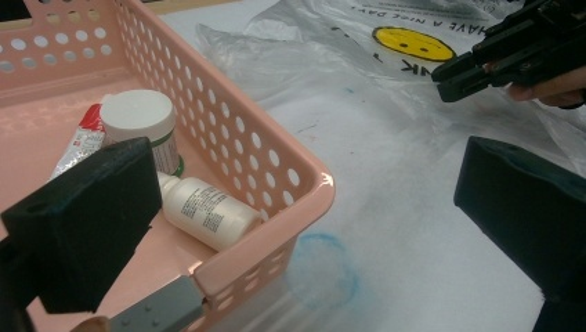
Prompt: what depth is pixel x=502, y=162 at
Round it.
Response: 7 centimeters

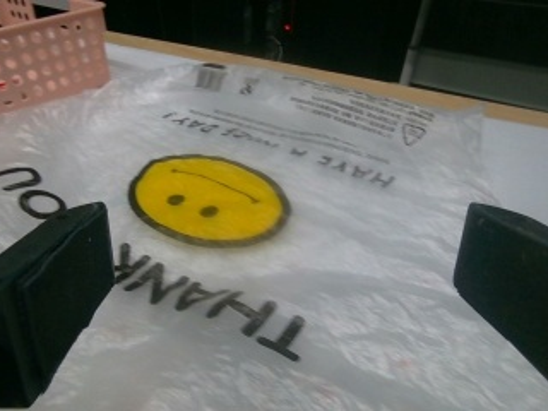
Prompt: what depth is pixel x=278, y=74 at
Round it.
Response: 33 centimeters

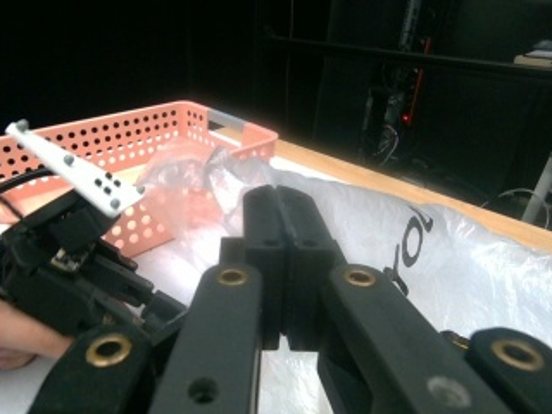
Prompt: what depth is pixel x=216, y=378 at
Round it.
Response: 5 centimeters

